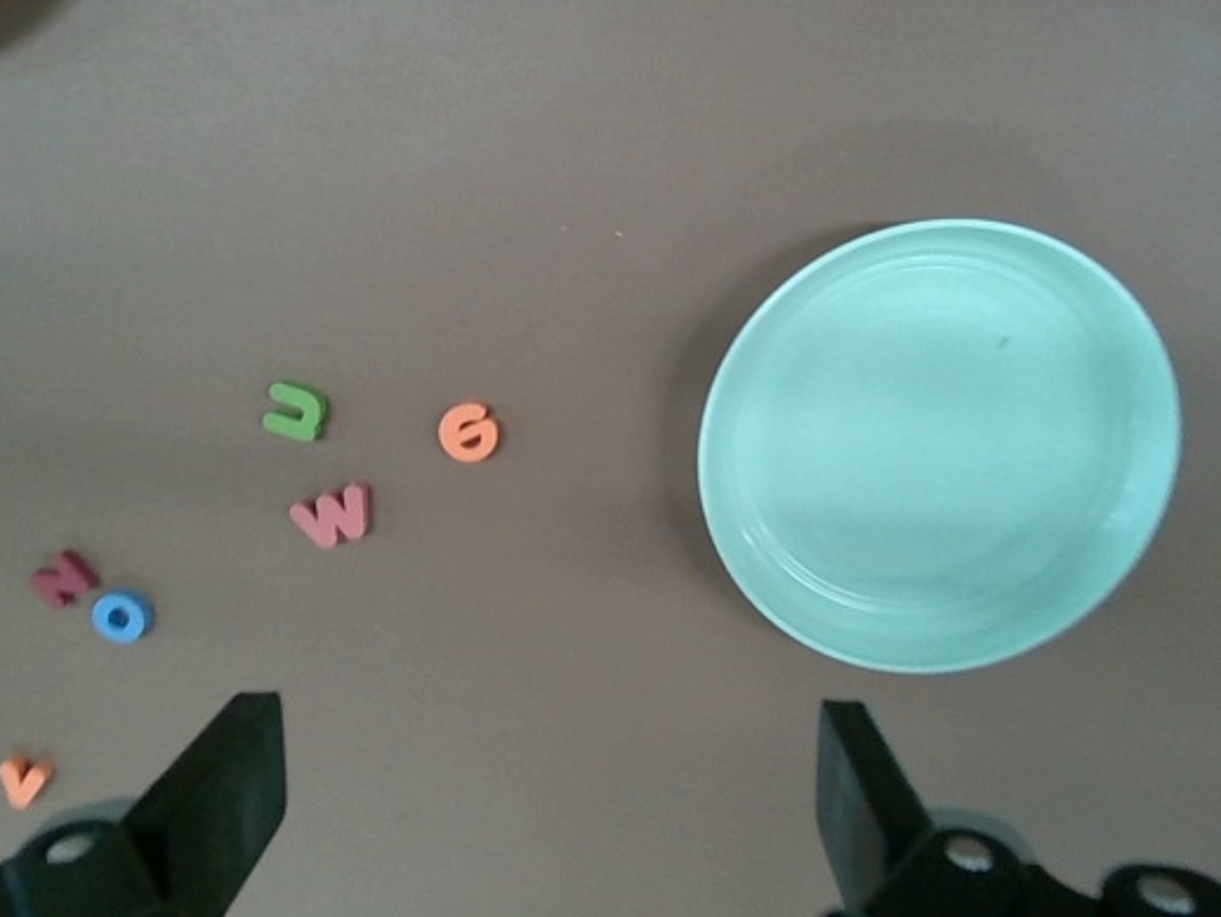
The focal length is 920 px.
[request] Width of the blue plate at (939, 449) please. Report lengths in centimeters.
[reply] My estimate is 19.8 centimeters.
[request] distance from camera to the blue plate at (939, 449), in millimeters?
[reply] That's 399 millimeters.
